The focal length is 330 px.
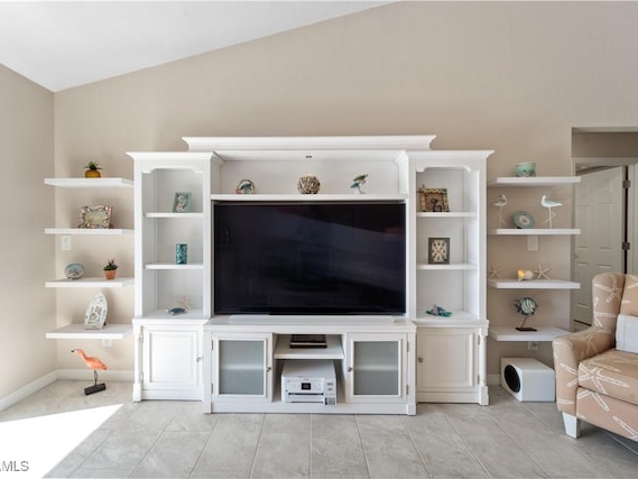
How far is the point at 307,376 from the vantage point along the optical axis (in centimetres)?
224

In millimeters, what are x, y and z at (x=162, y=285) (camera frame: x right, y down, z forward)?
(-1309, 382, 2666)

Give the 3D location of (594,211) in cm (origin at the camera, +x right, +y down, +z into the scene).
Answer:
(322, -33, 392)

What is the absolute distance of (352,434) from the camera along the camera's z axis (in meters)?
2.00

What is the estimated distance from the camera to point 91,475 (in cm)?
163

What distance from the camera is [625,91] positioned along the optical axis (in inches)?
108

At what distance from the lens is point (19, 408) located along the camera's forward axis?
2.24 metres

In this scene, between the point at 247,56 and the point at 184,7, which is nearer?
the point at 184,7

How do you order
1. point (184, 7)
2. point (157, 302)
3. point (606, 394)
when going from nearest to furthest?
point (606, 394), point (184, 7), point (157, 302)

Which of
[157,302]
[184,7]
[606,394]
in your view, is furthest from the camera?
[157,302]

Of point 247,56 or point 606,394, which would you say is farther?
point 247,56

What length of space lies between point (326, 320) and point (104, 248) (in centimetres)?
196

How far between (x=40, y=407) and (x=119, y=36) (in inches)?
107

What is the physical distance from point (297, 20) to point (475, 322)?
2692mm

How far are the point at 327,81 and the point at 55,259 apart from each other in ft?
9.02

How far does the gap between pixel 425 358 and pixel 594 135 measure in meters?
3.25

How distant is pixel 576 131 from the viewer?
2839mm

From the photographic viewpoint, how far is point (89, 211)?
2.58m

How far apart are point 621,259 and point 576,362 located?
2479 mm

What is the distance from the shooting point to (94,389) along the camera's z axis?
2461 millimetres

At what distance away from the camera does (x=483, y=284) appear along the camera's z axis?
241 centimetres

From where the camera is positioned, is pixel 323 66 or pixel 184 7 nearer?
pixel 184 7

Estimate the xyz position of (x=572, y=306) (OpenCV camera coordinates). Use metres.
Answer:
(2.16, 0.57, 2.85)
